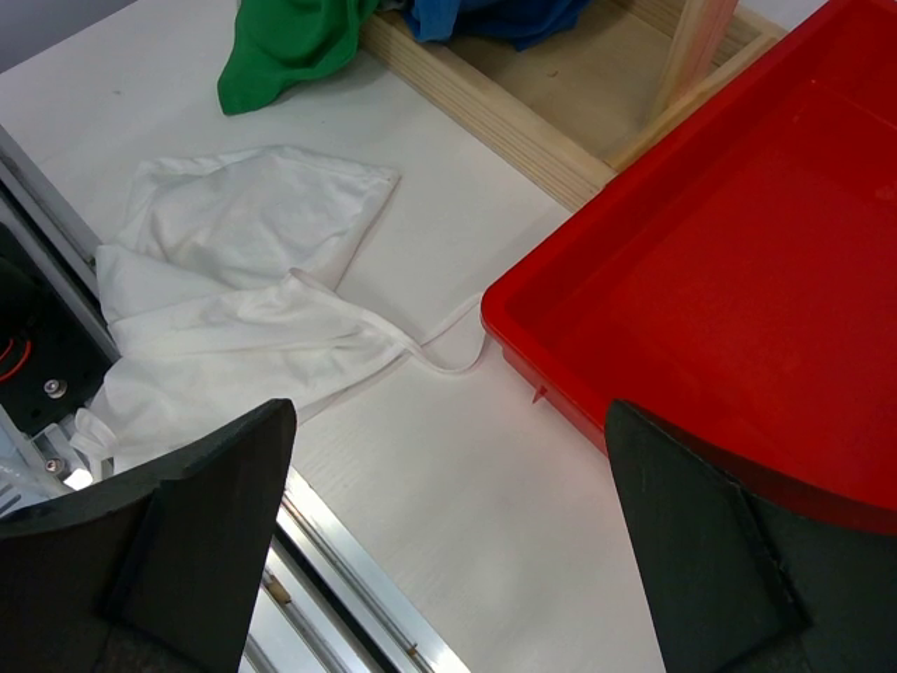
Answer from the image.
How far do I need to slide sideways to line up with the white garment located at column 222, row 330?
left: 15.8 cm
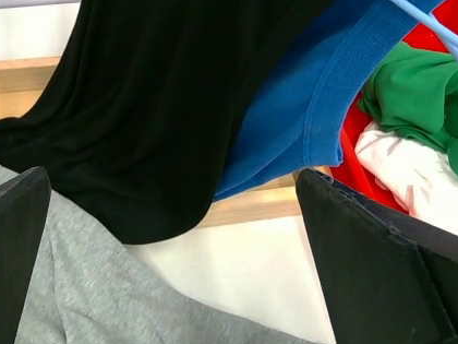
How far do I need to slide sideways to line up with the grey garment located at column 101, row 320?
left: 7.7 cm
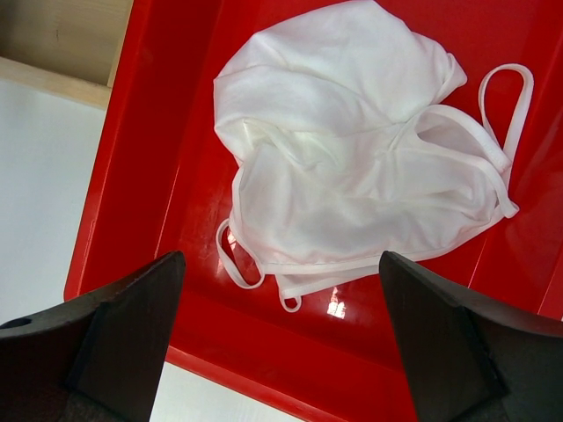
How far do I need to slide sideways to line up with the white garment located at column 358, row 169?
right: 5.2 cm
